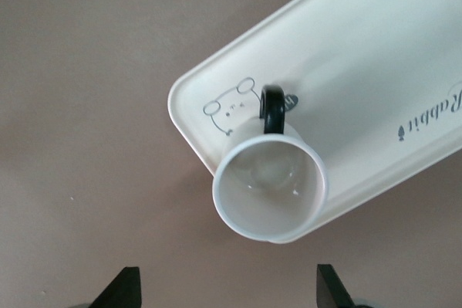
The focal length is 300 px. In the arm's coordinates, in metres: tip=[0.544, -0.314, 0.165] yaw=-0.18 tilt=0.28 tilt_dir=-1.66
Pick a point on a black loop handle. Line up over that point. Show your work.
Black loop handle: pixel (271, 110)
Going straight down, the gripper lands at: (234, 161)
Offset right in the picture ≈ 0.032 m
Offset up in the picture ≈ 0.068 m
Picture right, in the arm's axes = (cos(yaw), sin(yaw)) = (cos(-0.18), sin(-0.18)) = (0.984, -0.179)
Picture up, in the arm's axes = (-sin(yaw), cos(yaw)) = (0.179, 0.984)
Move = offset right × picture right + offset up × picture up = 0.032 × (0.984, -0.179) + 0.068 × (0.179, 0.984) = (0.044, 0.061) m
New position = tip + move = (0.544, -0.314) + (0.044, 0.061) = (0.588, -0.253) m
Length of the move = √(0.044² + 0.061²) = 0.075 m
Lined up before the move (within 0.02 m)? 0.075 ≥ 0.02, so no
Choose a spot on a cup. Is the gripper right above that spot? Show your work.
Cup: pixel (270, 187)
Going straight down, the gripper lands at: (234, 161)
Offset right in the picture ≈ 0.039 m
Offset up in the picture ≈ -0.034 m
Picture right, in the arm's axes = (cos(yaw), sin(yaw)) = (cos(-0.18), sin(-0.18)) = (0.984, -0.179)
Picture up, in the arm's axes = (-sin(yaw), cos(yaw)) = (0.179, 0.984)
Move = offset right × picture right + offset up × picture up = 0.039 × (0.984, -0.179) + (-0.034) × (0.179, 0.984) = (0.032, -0.040) m
New position = tip + move = (0.544, -0.314) + (0.032, -0.040) = (0.576, -0.354) m
Length of the move = √(0.032² + (-0.040)²) = 0.051 m
Lined up (within 0.02 m)? 0.051 ≥ 0.02, so no
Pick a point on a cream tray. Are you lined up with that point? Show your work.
Cream tray: pixel (401, 56)
Going straight down, the gripper lands at: (234, 161)
Offset right in the picture ≈ 0.167 m
Offset up in the picture ≈ 0.104 m
Picture right, in the arm's axes = (cos(yaw), sin(yaw)) = (cos(-0.18), sin(-0.18)) = (0.984, -0.179)
Picture up, in the arm's axes = (-sin(yaw), cos(yaw)) = (0.179, 0.984)
Move = offset right × picture right + offset up × picture up = 0.167 × (0.984, -0.179) + 0.104 × (0.179, 0.984) = (0.183, 0.072) m
New position = tip + move = (0.544, -0.314) + (0.183, 0.072) = (0.727, -0.242) m
Length of the move = √(0.183² + 0.072²) = 0.197 m
Lined up (within 0.02 m)? 0.197 ≥ 0.02, so no
